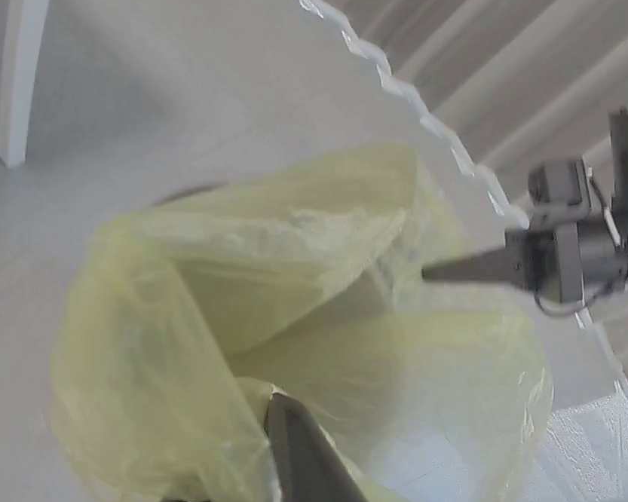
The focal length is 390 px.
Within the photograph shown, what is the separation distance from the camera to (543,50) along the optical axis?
1018 mm

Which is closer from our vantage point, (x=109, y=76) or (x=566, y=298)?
(x=566, y=298)

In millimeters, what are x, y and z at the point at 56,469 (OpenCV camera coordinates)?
(-233, 216, 298)

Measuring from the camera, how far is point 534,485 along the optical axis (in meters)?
0.759

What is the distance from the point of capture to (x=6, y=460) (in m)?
0.271

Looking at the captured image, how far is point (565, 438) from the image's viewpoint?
0.929m

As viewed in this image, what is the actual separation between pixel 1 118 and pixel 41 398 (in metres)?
0.304

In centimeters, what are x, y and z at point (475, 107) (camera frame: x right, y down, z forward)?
(54.3, -45.6, 120.3)

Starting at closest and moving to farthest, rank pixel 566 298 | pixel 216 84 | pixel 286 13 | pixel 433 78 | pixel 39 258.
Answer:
pixel 566 298 → pixel 39 258 → pixel 216 84 → pixel 286 13 → pixel 433 78

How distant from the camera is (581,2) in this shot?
2.887 feet

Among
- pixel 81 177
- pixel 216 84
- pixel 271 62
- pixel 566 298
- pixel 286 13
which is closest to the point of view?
pixel 566 298

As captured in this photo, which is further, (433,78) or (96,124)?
(433,78)

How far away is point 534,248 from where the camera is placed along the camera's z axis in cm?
27.9

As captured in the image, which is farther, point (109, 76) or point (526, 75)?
point (526, 75)

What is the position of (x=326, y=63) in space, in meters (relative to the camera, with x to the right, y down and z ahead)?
(0.047, -0.521, 1.021)

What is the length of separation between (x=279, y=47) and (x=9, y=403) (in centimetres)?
93.1

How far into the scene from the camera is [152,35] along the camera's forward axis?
638mm

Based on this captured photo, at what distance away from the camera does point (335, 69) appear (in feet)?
3.399

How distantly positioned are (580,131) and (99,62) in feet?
4.334

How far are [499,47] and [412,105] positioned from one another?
340 mm

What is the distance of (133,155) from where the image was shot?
1.648 feet

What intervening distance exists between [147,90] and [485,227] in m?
0.991

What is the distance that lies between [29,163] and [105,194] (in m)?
0.106
